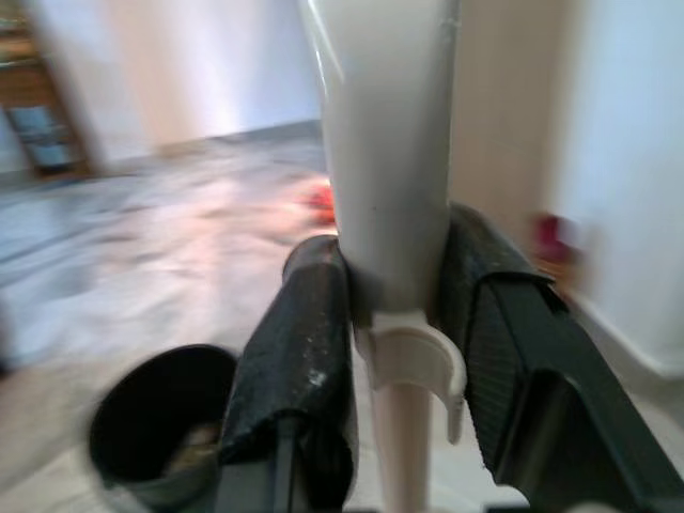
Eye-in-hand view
depth at the white dustpan handle located at (386, 181) (cm)	6.9
depth at the point at (392, 189) (cm)	7.0
depth at the point at (666, 260) (cm)	83.2
